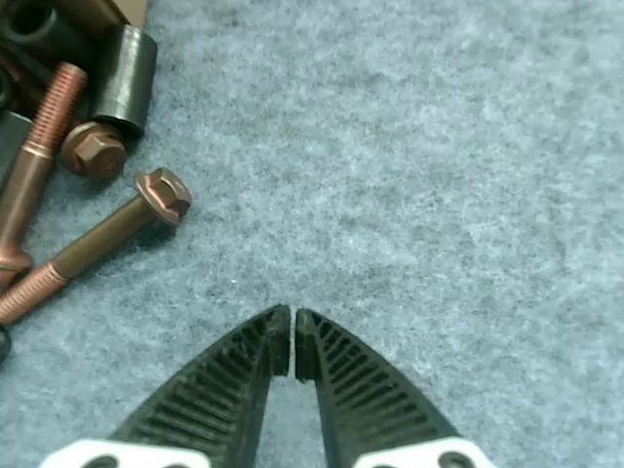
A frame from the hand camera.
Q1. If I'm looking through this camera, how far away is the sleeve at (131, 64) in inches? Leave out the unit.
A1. 6

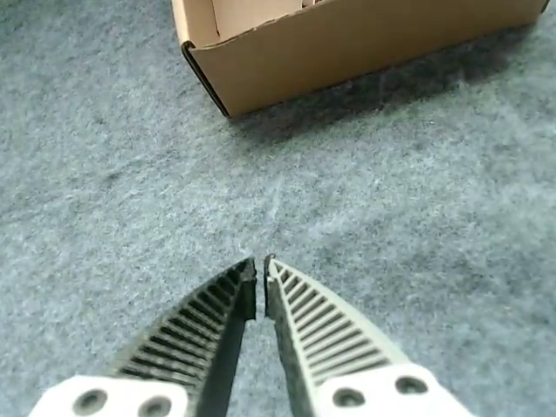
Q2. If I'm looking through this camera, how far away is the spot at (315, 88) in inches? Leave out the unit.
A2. 7

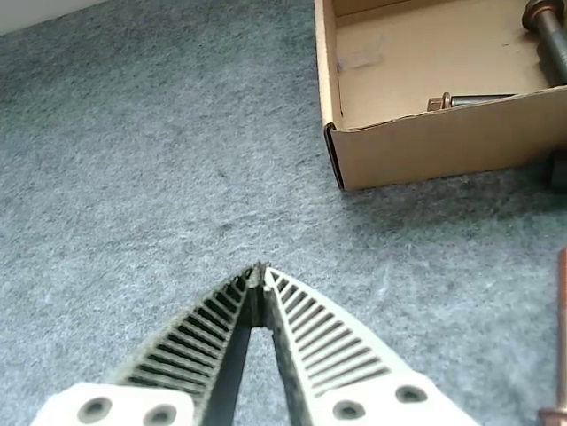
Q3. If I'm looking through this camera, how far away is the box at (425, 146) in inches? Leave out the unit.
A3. 7

